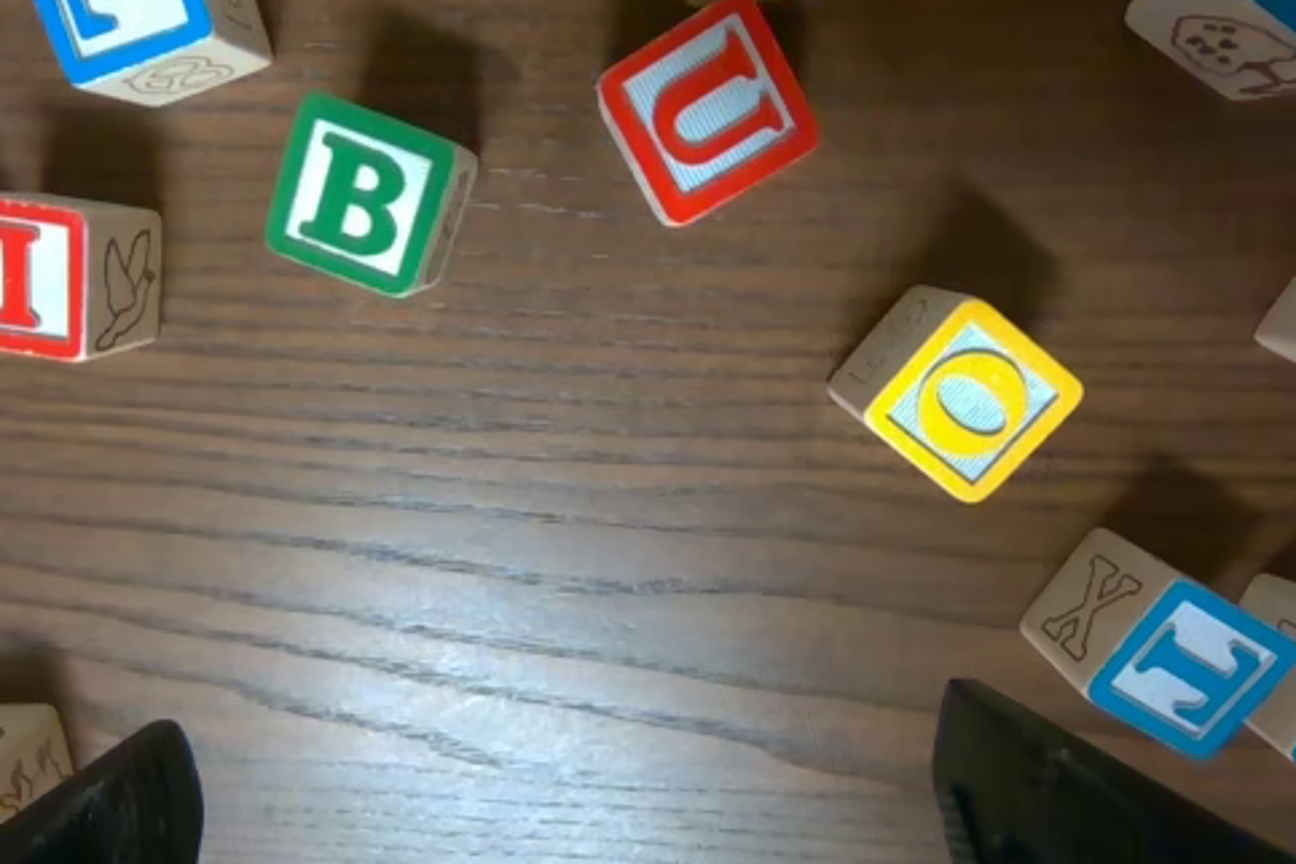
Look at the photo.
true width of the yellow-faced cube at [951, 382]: 4 cm
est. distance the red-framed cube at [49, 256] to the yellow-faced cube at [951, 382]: 17 cm
